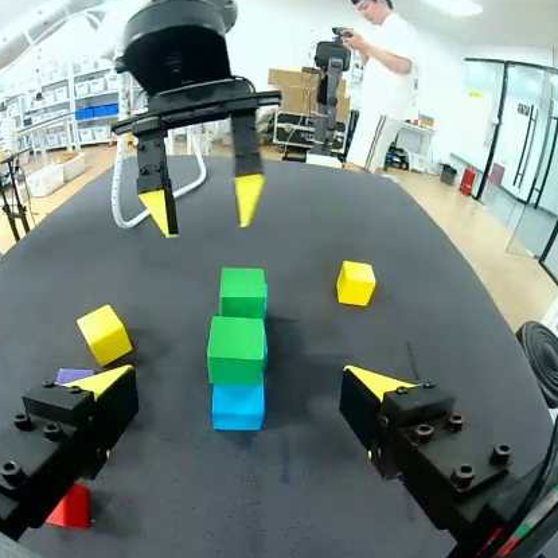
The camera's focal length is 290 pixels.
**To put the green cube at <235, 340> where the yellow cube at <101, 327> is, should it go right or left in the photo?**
left

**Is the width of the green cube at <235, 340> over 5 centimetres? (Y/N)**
N

